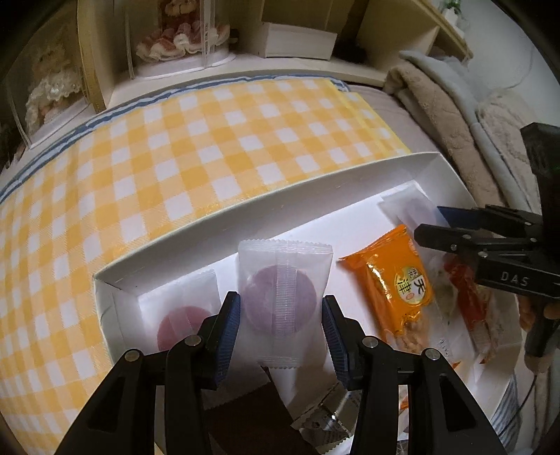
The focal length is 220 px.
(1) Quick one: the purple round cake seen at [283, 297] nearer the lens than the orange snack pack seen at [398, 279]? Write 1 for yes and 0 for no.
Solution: 1
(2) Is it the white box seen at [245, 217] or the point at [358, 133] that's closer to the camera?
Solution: The closer one is the white box seen at [245, 217].
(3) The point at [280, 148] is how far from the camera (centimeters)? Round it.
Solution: Somewhere near 17 centimeters.
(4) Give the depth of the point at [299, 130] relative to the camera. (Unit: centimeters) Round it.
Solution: It's roughly 18 centimeters from the lens.
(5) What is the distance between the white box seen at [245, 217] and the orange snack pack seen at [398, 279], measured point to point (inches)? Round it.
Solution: Estimated: 4 inches.
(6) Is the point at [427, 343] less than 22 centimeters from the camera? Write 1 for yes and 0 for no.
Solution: 1
